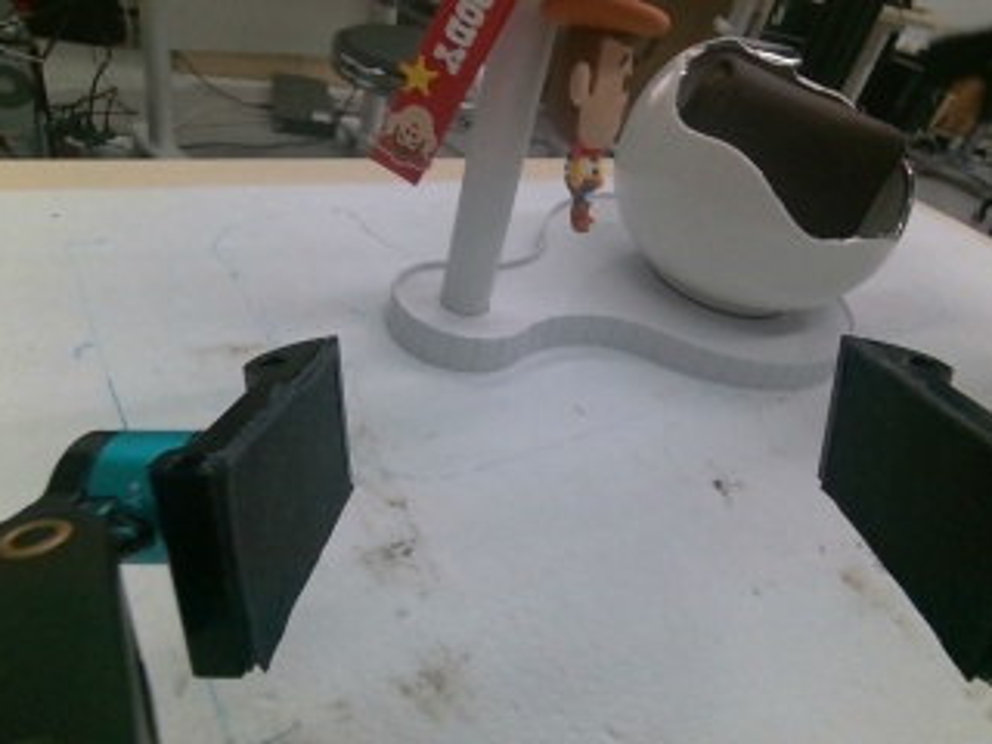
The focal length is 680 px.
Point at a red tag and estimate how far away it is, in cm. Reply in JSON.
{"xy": [460, 38], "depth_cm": 18.8}
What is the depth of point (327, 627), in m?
0.164
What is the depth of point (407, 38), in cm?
117.2
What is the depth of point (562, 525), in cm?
21.0
